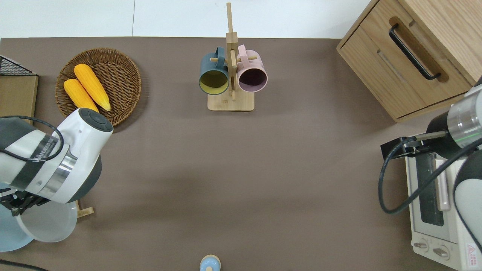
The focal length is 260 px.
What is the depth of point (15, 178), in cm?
39.9
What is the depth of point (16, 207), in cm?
59.9
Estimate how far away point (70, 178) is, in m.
0.433
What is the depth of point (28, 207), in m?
0.612
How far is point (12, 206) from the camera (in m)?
0.577
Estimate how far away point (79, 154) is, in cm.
45.5
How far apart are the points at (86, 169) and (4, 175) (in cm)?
10.6
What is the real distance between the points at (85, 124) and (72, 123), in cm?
2.5
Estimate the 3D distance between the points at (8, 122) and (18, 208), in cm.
31.5
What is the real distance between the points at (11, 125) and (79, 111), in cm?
10.4
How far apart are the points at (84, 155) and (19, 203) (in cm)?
29.5
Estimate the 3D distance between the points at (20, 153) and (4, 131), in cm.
3.7
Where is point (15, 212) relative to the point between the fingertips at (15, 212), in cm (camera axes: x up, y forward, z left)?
0.4, -1.3, -1.2
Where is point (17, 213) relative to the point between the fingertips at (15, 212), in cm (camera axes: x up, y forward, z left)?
0.2, -1.3, -1.6
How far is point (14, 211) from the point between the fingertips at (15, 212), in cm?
2.4
